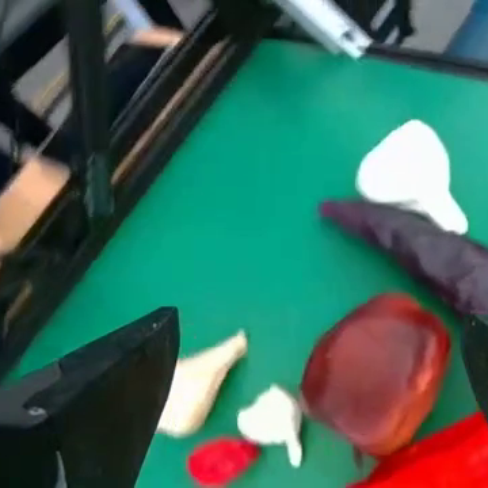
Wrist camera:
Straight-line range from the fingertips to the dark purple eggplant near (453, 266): 139 mm.
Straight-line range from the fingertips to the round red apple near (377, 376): 98 mm.
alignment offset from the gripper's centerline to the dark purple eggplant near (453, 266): Right: 76 mm, down: 30 mm.
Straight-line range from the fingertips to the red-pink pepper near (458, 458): 130 mm.
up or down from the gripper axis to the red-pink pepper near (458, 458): Down.
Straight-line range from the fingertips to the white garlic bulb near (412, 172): 165 mm.
